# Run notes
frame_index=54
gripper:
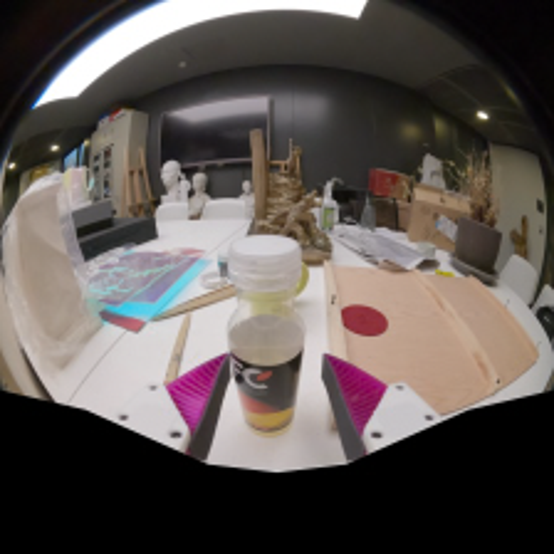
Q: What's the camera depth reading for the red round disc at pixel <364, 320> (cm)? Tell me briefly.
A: Maybe 35cm.
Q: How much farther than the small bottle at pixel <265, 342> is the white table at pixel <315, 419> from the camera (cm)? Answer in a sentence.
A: The white table at pixel <315, 419> sits 7cm further back.
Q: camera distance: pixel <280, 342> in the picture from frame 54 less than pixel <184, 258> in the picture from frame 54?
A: yes
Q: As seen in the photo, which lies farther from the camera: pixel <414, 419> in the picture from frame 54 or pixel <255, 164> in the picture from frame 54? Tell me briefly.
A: Pixel <255, 164> in the picture from frame 54, I'd say.
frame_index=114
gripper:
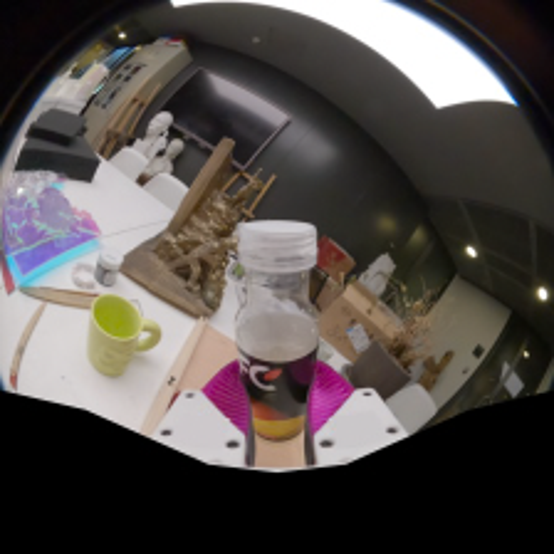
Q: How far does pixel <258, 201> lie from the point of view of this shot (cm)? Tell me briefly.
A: Approximately 229cm.
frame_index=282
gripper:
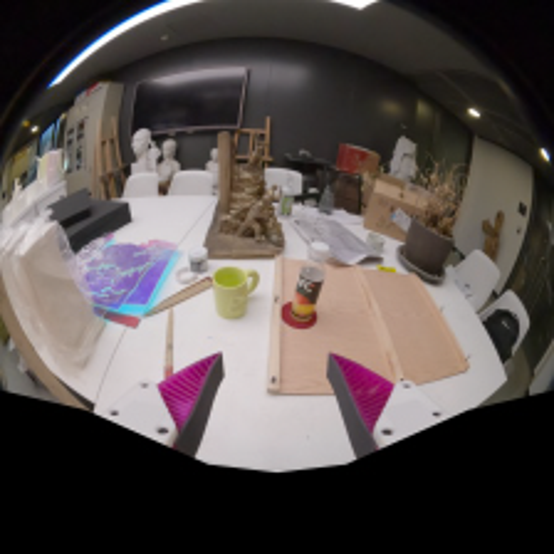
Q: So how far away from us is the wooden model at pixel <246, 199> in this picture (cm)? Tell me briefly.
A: 74cm.
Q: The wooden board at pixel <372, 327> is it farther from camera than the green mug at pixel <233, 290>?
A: yes
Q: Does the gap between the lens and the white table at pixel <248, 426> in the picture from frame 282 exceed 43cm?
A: no
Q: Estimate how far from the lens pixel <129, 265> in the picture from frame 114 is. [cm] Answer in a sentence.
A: It's about 40cm away.
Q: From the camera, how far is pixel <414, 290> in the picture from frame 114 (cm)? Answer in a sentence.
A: Its depth is about 320cm.
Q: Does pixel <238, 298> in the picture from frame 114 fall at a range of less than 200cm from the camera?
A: yes
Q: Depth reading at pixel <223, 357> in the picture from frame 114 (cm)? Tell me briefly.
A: Roughly 44cm.
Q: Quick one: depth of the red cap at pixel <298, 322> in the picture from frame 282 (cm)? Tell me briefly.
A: 50cm, roughly.
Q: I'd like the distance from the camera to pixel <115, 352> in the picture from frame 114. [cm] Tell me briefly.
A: Depth: 19cm.
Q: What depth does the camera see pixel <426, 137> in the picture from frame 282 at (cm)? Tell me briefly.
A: Somewhere near 201cm.
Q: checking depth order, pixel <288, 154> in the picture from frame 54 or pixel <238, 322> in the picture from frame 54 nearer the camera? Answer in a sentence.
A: Pixel <238, 322> in the picture from frame 54 is closer to the camera.
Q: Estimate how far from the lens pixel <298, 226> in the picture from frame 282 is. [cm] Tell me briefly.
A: Approximately 93cm.
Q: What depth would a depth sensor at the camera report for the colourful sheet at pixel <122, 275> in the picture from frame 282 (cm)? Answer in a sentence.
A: The camera is 49cm from the colourful sheet at pixel <122, 275> in the picture from frame 282.
